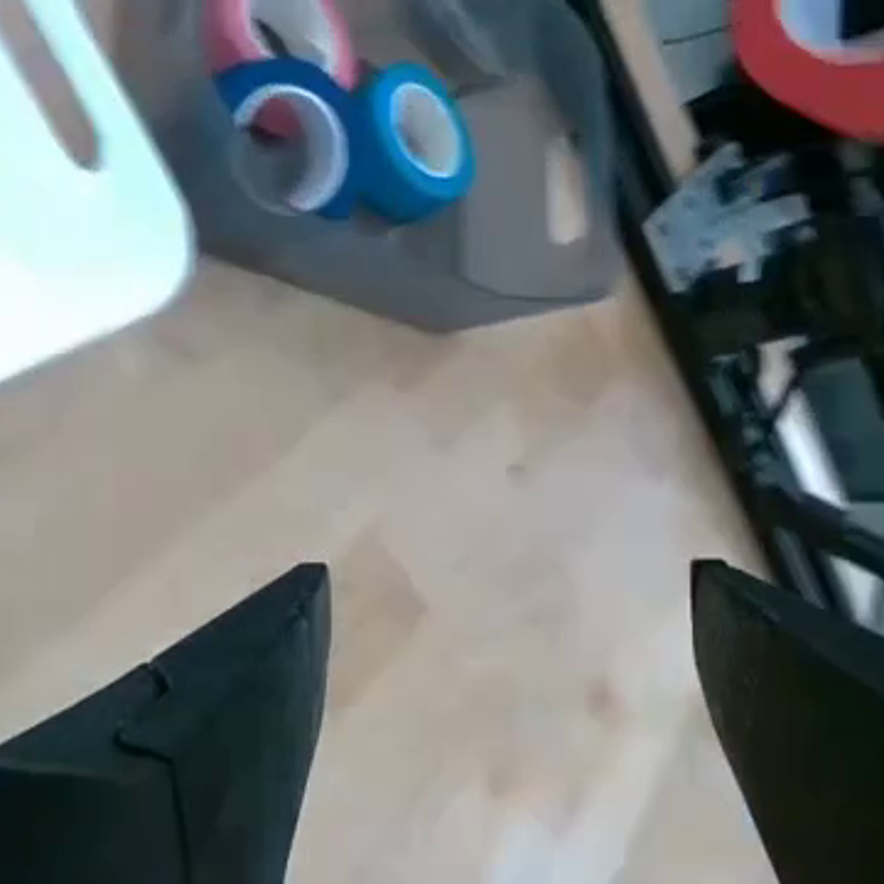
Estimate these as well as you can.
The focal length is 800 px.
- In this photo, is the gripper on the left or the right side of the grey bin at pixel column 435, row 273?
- right
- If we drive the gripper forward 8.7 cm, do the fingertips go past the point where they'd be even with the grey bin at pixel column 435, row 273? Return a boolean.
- false
